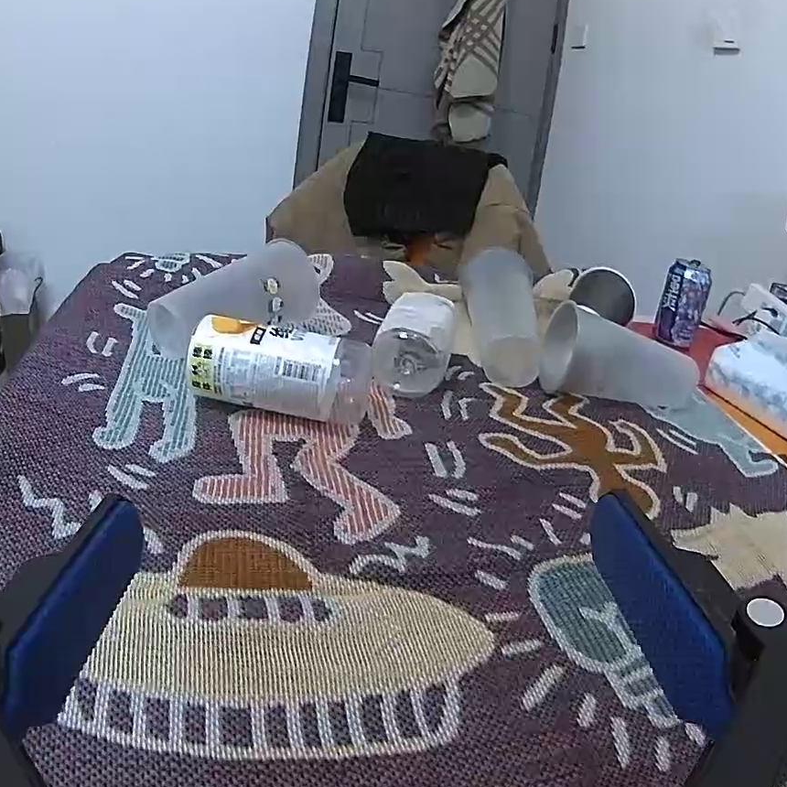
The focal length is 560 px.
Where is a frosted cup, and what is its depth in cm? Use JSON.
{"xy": [493, 279], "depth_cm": 58.9}
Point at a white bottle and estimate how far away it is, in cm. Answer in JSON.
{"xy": [412, 341], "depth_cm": 44.6}
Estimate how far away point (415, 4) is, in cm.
163.5
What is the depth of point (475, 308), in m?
0.57
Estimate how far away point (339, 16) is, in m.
1.61
